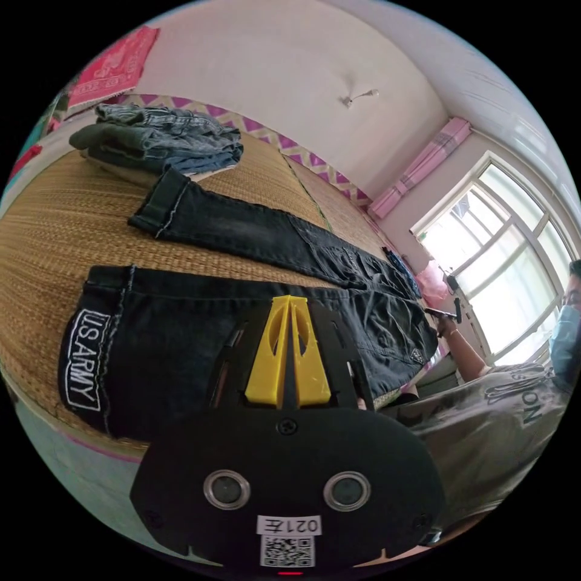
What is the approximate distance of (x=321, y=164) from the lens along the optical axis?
2.150m

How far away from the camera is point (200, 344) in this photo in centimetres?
21.9

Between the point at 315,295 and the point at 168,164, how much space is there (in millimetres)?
524

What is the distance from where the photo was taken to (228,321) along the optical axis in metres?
0.263

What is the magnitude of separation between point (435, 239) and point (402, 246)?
1.839 ft

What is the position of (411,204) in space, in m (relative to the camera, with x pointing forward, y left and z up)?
(2.160, -1.948, 1.508)

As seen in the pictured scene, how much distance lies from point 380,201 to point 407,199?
0.484 m

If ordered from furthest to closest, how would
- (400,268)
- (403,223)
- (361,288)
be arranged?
(403,223), (400,268), (361,288)

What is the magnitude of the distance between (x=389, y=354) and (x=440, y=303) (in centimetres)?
186.5

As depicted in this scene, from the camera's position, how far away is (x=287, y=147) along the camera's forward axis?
186.5 cm

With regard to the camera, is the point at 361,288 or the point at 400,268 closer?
the point at 361,288

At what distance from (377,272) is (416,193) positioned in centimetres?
251.4

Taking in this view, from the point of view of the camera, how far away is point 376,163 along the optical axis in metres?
2.136

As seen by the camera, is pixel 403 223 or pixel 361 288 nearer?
pixel 361 288

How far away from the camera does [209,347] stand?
8.83 inches

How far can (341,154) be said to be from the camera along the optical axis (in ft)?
6.628

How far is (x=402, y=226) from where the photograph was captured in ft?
7.625

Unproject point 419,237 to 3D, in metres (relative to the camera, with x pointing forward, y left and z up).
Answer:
(2.156, -2.000, 0.924)

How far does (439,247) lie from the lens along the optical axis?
1.918 m

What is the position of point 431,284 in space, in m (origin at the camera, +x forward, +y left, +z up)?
(1.632, -1.655, 0.139)

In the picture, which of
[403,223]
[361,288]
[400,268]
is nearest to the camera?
[361,288]

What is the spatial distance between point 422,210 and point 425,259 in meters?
0.818
